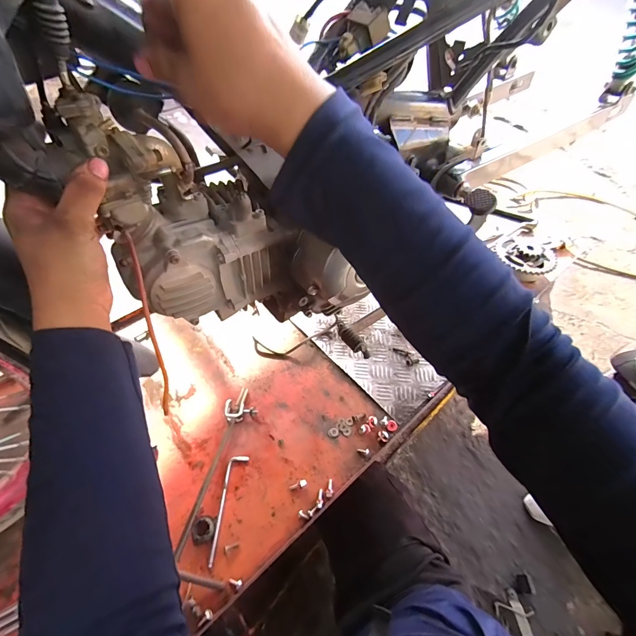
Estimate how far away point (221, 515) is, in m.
0.50
